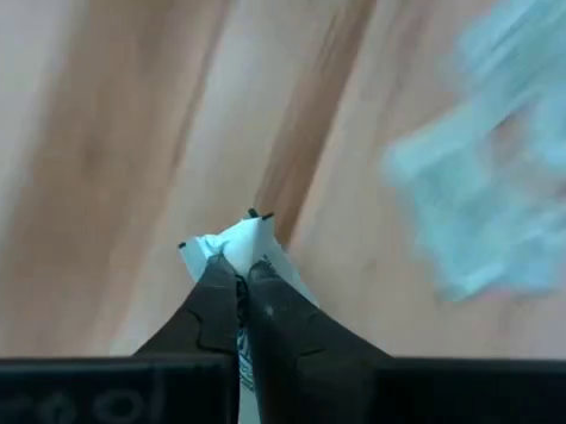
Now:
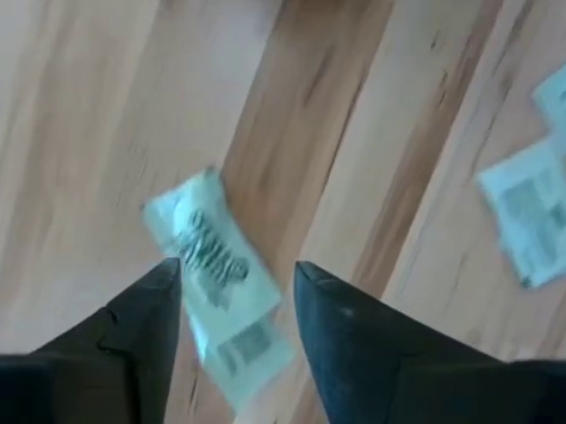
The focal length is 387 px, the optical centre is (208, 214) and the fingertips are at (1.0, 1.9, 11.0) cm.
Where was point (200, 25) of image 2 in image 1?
out of view
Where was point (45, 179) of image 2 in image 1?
out of view
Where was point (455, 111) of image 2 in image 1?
[352, 60]
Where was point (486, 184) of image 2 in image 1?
[400, 159]
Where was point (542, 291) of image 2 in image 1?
[476, 301]
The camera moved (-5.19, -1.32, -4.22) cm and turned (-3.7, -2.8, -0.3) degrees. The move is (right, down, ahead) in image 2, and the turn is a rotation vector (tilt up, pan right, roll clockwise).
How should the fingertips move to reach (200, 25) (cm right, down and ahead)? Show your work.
In image 1: out of view, so can't triangulate
Depth by eye ≈ 14.6 cm
Right of the camera = (x − centre x) × depth / focal length = (200 − 208) × 14.6 / 387 = -0.3 cm
Down from the camera = (y − centre y) × depth / focal length = (25 − 214) × 14.6 / 387 = -7.1 cm
Offset = (right, down, depth) − fingertips = (-0.3, -7.1, 14.6) − (1.0, 1.9, 11.0) = (-1.3, -9.0, 3.6) cm
If I closed now, would that point be between the fingertips? no
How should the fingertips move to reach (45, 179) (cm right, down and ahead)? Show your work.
In image 1: out of view, so can't triangulate
Depth by eye ≈ 14.8 cm
Right of the camera = (x − centre x) × depth / focal length = (45 − 208) × 14.8 / 387 = -6.2 cm
Down from the camera = (y − centre y) × depth / focal length = (179 − 214) × 14.8 / 387 = -1.3 cm
Offset = (right, down, depth) − fingertips = (-6.2, -1.3, 14.8) − (1.0, 1.9, 11.0) = (-7.2, -3.2, 3.8) cm
If I closed now, would that point be between the fingertips? no
